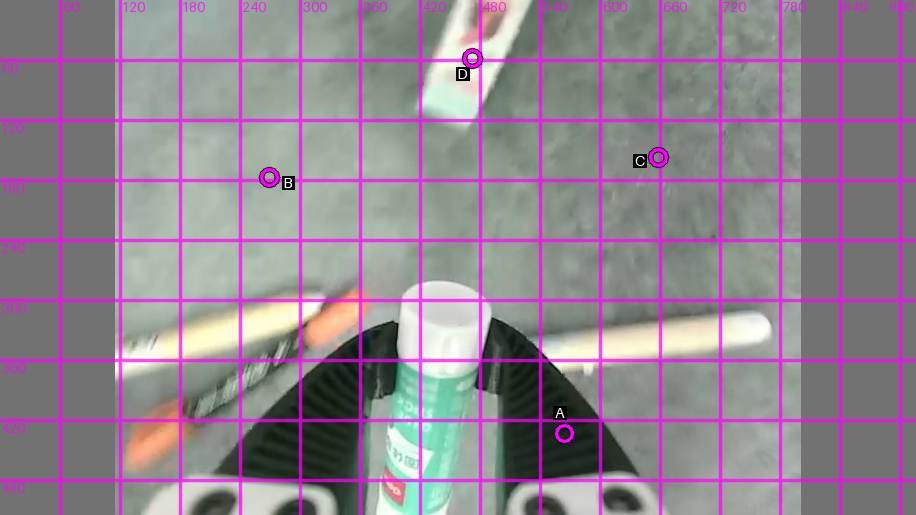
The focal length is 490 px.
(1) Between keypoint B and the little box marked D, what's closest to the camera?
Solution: the little box marked D
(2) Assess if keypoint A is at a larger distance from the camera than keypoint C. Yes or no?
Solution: no
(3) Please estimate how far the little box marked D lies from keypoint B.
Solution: 8.0 cm
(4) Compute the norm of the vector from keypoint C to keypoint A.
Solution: 10.4 cm
